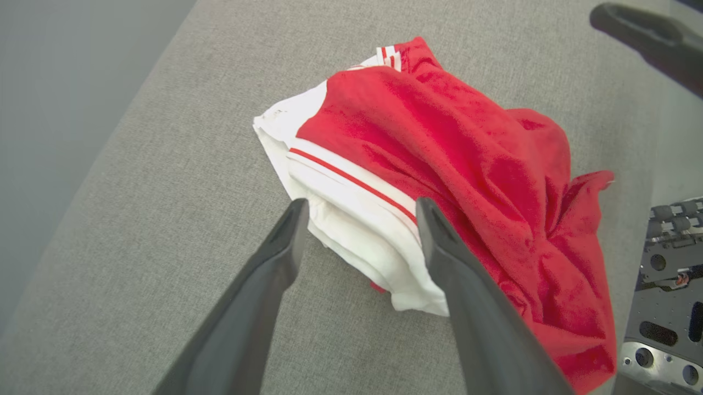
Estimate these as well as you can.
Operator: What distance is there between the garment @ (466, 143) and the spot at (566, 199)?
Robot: It's about 9.4 cm.
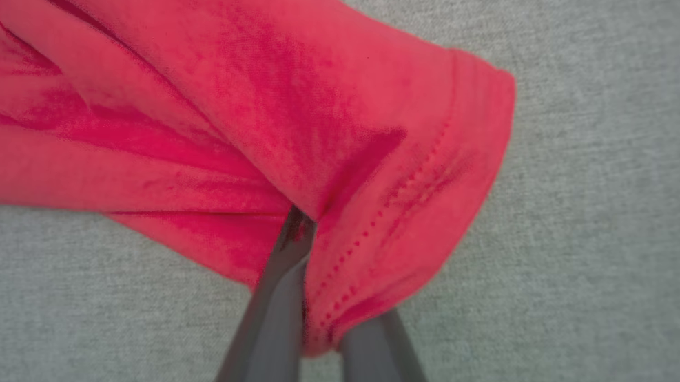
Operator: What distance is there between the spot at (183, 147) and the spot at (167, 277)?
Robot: It's about 4.8 cm.
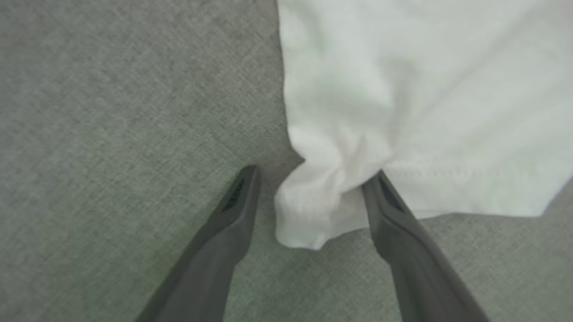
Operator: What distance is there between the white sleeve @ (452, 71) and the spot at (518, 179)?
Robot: It's about 5.0 cm.
